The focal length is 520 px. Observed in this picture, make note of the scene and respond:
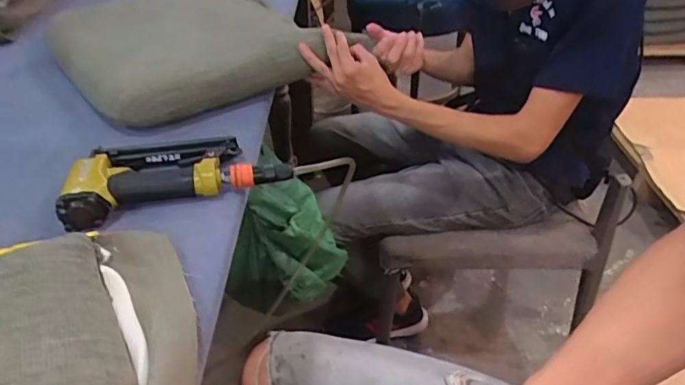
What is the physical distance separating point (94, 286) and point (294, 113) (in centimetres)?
80.2

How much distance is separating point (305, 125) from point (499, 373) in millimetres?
768

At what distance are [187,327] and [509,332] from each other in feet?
3.625

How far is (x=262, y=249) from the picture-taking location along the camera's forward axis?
930 mm

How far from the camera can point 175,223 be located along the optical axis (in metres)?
0.592

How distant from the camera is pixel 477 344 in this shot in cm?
135.1

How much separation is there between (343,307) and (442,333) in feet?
0.943

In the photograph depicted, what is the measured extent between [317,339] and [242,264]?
15.12 inches

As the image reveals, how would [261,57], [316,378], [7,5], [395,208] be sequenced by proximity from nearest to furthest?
1. [316,378]
2. [261,57]
3. [395,208]
4. [7,5]

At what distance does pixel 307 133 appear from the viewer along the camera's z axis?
1322 millimetres

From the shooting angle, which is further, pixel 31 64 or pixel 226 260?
pixel 31 64

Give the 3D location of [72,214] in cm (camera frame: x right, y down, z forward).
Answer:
(-30.3, 2.4, 58.5)

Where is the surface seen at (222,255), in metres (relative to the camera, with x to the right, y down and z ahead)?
(-0.129, 0.068, 0.560)

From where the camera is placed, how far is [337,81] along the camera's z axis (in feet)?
2.821

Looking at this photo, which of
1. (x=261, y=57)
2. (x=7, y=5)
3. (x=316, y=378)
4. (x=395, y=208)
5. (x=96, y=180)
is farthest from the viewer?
(x=7, y=5)

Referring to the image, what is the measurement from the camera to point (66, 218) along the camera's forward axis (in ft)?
1.920

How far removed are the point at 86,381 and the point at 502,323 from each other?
47.88 inches

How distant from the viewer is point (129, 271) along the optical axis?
1.700 feet

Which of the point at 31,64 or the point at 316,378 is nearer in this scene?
the point at 316,378

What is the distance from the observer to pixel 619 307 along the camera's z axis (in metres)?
0.419

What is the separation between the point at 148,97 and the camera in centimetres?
78.0

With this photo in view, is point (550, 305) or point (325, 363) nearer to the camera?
point (325, 363)

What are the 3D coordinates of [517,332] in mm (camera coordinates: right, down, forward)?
(464, 371, 1380)
